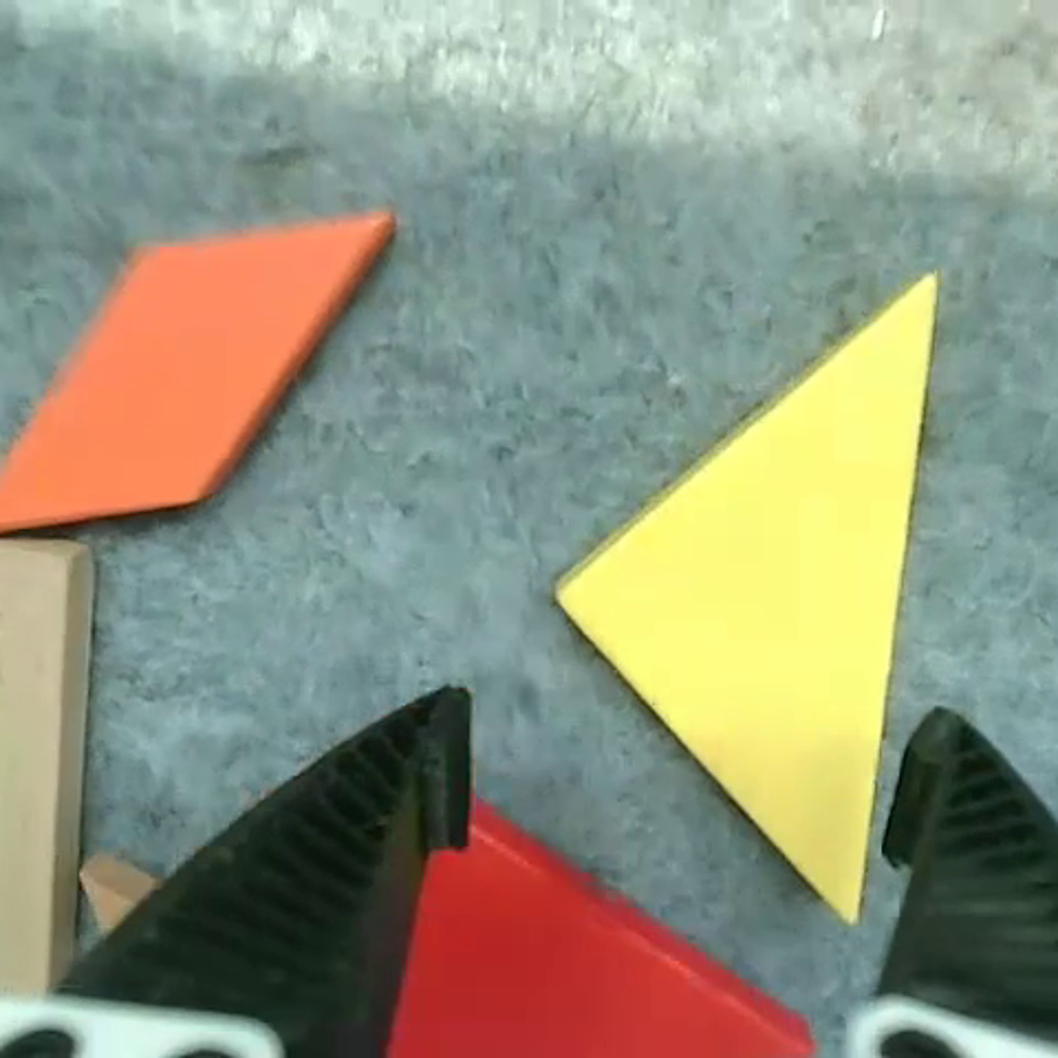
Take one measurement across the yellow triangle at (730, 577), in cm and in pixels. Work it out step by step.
Actual size ≈ 4.5 cm
Edges: (586, 559), (896, 599)
Size in the image = √((896 - 586)² + (599 - 559)²) = 313 px
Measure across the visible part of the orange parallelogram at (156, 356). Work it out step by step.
Actual size ≈ 2.5 cm
Edges: (100, 317), (258, 427)
Size in the image = √((258 - 100)² + (427 - 317)²) = 193 px
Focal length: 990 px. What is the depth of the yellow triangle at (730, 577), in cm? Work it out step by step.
Distance = focal length × actual size / size in the image = 990 × 4.5 / 313 = 14.2 cm
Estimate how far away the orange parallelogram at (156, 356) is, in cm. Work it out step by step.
Distance = focal length × actual size / size in the image = 990 × 2.5 / 193 = 12.8 cm
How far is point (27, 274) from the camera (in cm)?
14.5
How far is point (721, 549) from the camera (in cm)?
14.2
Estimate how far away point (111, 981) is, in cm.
7.7
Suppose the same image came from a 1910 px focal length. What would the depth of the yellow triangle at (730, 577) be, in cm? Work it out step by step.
Distance = focal length × actual size / size in the image = 1910 × 4.5 / 313 = 27.5 cm
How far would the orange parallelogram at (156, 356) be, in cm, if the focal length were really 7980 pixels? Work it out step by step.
Distance = focal length × actual size / size in the image = 7980 × 2.5 / 193 = 103.4 cm
